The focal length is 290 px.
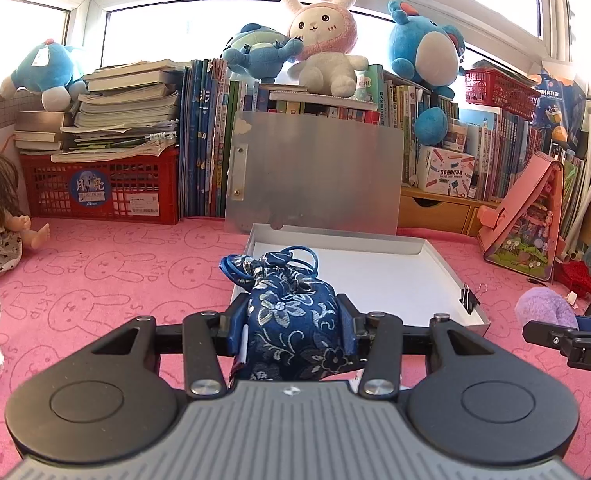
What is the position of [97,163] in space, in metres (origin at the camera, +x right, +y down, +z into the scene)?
(-0.365, -0.138, 0.437)

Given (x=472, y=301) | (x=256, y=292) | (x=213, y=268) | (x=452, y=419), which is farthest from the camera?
(x=213, y=268)

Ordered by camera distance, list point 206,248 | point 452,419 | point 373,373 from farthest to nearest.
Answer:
point 206,248, point 373,373, point 452,419

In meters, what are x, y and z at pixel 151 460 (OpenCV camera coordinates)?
(-0.025, 0.039, 0.036)

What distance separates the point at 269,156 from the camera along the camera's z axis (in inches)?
19.29

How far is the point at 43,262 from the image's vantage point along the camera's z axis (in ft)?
1.07

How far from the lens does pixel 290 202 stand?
1.669 ft

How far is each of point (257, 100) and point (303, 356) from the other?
47.1cm

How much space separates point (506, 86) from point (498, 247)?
39.5 centimetres

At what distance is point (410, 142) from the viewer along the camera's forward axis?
22.43 inches

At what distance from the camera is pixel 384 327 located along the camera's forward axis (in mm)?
96

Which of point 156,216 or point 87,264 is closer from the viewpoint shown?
point 87,264

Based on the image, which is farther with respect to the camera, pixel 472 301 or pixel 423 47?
pixel 423 47

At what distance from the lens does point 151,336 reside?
0.273 feet

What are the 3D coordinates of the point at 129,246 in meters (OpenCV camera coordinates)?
(-0.264, 0.012, 0.412)

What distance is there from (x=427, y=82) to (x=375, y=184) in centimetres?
28.6

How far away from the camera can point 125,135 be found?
398mm

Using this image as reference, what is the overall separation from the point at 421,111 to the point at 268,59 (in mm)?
335

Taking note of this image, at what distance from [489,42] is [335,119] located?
607mm

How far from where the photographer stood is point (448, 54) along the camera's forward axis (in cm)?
48.4

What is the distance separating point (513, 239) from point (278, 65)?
1.880 feet

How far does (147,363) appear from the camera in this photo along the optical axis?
0.231 feet

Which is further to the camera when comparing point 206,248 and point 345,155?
point 345,155
